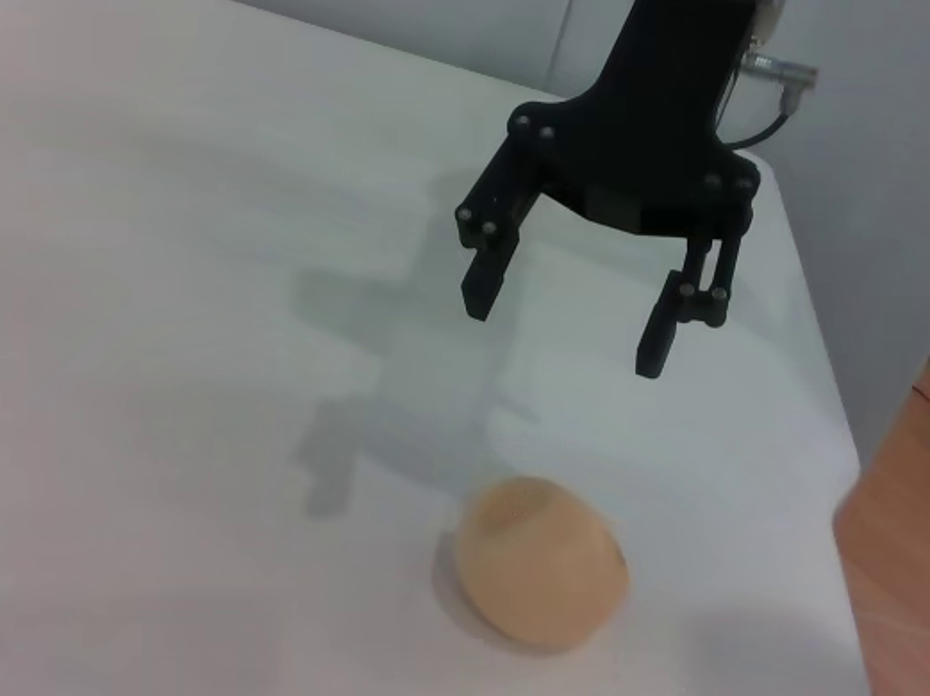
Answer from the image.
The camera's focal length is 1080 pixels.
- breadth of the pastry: 0.06 metres.
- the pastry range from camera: 0.38 metres.
